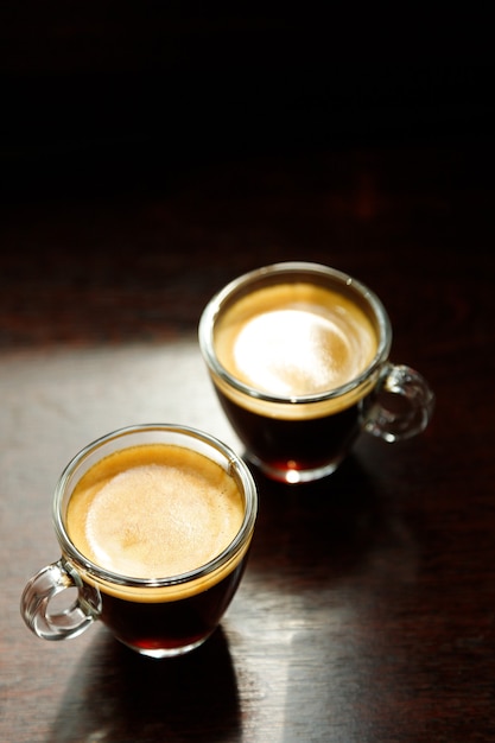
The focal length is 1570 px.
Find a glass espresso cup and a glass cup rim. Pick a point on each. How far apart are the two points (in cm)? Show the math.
Glass espresso cup: at (147, 539), depth: about 49.4 cm
Glass cup rim: at (166, 580), depth: about 47.1 cm
Difference in the image plane: about 1.2 cm
Depth difference = 49.4 - 47.1 = 2.3 cm
Distance = sqrt(difference in the image plane^2 + depth difference^2) = sqrt(1.2^2 + 2.3^2) = 2.6 cm
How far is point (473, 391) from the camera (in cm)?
60.7
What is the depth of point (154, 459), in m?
0.52
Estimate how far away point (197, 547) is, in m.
0.49
